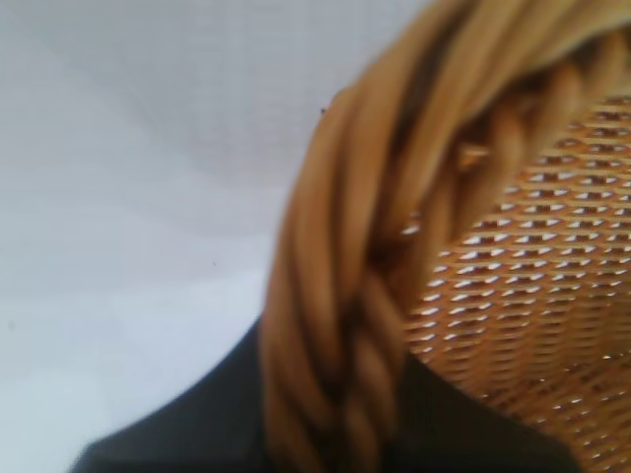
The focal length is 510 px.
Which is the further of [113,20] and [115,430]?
[115,430]

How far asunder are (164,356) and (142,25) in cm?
14.8

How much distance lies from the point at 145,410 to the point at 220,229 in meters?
0.102

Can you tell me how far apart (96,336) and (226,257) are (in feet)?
0.218

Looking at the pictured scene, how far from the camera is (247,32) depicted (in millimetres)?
199

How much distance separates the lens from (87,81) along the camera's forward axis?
19.0 cm

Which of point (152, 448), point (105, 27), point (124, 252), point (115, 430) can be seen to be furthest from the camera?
point (115, 430)

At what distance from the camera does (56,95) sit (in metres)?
0.188

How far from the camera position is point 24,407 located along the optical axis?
22.9cm

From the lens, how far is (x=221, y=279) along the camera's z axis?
242 mm

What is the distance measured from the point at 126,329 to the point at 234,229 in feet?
0.219

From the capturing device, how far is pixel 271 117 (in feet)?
0.704

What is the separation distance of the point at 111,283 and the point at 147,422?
0.170m

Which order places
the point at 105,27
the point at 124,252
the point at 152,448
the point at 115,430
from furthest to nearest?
the point at 115,430, the point at 124,252, the point at 105,27, the point at 152,448

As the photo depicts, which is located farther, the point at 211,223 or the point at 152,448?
the point at 211,223

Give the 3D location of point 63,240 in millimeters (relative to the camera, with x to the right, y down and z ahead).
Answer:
(-106, 7, 207)

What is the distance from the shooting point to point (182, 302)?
0.784ft

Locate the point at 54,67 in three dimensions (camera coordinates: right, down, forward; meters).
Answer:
(-0.097, -0.056, 0.185)

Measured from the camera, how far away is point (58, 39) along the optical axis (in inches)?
7.19

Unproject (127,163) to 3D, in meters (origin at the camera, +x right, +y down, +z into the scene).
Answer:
(-0.079, -0.024, 0.206)

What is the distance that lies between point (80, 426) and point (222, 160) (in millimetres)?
146

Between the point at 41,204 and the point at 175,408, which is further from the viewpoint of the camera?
the point at 41,204

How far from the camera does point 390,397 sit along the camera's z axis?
0.240ft
